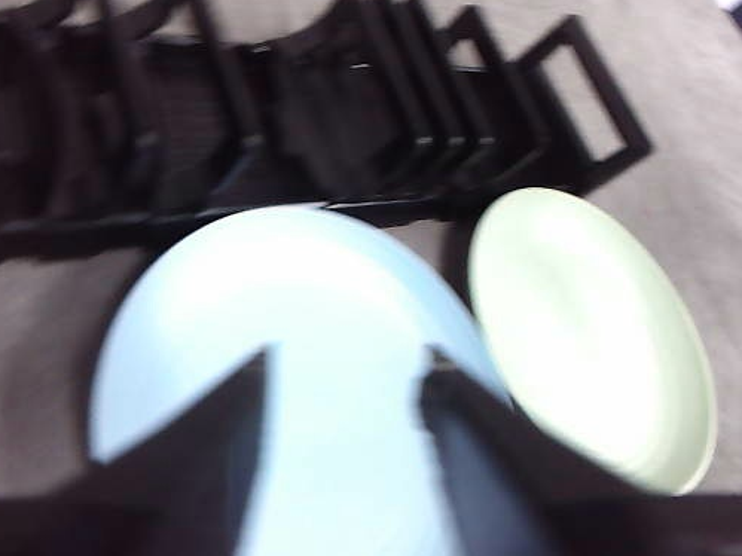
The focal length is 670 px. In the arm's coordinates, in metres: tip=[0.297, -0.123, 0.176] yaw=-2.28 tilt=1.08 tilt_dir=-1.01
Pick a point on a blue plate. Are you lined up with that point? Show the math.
Blue plate: at (293, 364)
Where the gripper would land if lowered straight down: (130, 541)
Error right in the picture ≈ 0.059 m
Error up in the picture ≈ 0.083 m
Picture right, in the arm's axes = (cos(yaw), sin(yaw)) = (cos(-2.28), sin(-2.28)) = (-0.651, -0.759)
Picture up, in the arm's axes = (-sin(yaw), cos(yaw)) = (0.759, -0.651)
Move = error right * picture right + error up * picture up = 0.059 * (-0.651, -0.759) + 0.083 * (0.759, -0.651) = (0.025, -0.099) m
Target = tip + move = (0.297, -0.123) + (0.025, -0.099) = (0.322, -0.222) m
Length of the move = sqrt(0.025^2 + (-0.099)^2) = 0.102 m
Lined up (within 0.02 m)? 0.102 >= 0.02, so no
